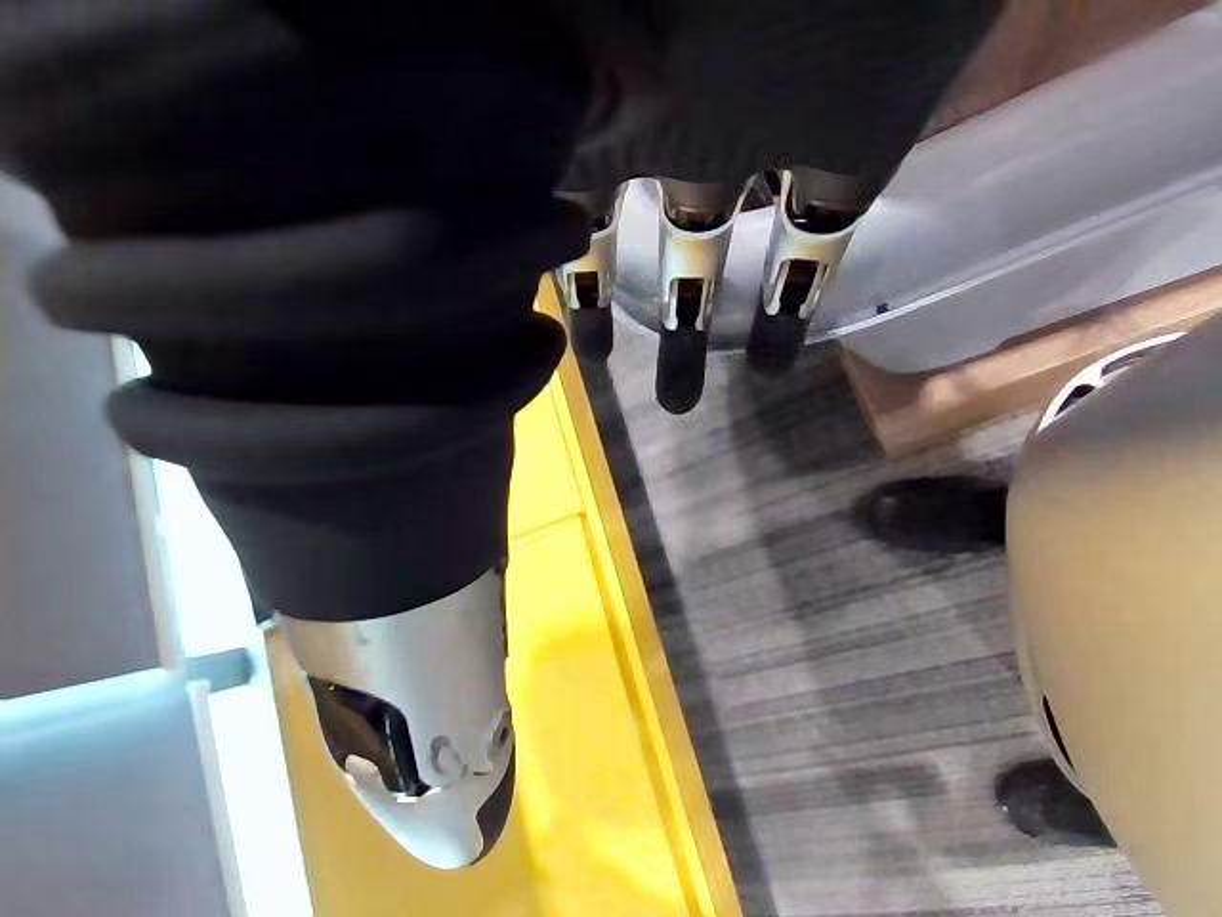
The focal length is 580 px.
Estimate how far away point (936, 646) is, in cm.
53.3
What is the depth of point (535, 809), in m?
0.470
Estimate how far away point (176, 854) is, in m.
0.779
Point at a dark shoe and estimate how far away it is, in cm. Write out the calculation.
Position in the image: (927, 514)
Endpoints: (931, 478), (931, 551)
Apparent size = 551 - 478 = 73 px
Actual size ≈ 6.6 cm
Distance = focal length * actual size / apparent size = 580 * 6.6 / 73 = 52.4 cm
